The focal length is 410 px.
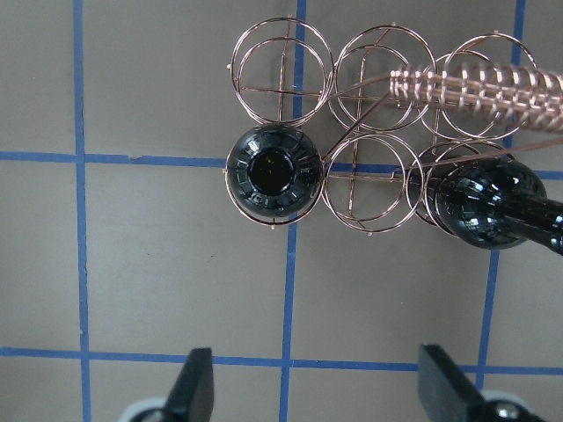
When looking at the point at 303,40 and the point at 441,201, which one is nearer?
the point at 441,201

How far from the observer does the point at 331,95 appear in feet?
1.467

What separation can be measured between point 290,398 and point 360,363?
0.096m

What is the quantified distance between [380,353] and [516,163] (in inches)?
11.27

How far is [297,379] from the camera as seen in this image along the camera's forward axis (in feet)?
1.630

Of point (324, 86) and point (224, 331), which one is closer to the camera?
point (324, 86)

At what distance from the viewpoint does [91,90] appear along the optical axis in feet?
1.478

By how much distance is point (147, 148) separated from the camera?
45.9 centimetres

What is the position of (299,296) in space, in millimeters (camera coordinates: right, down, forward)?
(15, 105, 483)

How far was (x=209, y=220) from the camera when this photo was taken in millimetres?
470

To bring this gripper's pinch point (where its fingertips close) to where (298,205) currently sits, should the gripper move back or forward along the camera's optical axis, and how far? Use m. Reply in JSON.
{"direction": "forward", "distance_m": 0.142}

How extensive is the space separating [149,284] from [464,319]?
0.378 metres

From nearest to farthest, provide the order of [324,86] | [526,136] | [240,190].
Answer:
1. [240,190]
2. [324,86]
3. [526,136]

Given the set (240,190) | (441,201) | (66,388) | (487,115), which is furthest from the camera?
(66,388)

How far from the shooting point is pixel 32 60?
1.462 ft

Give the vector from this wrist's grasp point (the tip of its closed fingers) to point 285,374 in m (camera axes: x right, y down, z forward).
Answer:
(-0.012, 0.144, 0.337)

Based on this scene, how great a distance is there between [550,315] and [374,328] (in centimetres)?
21.1

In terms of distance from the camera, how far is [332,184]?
0.464m

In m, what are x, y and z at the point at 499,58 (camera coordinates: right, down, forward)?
(0.234, -0.165, 0.446)

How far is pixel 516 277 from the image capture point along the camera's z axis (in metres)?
0.478

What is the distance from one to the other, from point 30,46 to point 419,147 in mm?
445

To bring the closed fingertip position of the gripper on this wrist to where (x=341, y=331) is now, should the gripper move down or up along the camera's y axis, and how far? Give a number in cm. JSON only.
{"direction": "down", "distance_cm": 8.8}

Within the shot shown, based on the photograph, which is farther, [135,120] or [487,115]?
[135,120]

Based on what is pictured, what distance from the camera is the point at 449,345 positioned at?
49.0 centimetres

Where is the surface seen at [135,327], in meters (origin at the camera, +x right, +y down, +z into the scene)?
(-0.181, 0.144, 0.489)

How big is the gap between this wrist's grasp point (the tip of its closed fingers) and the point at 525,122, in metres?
0.116

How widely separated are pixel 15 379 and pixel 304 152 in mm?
475
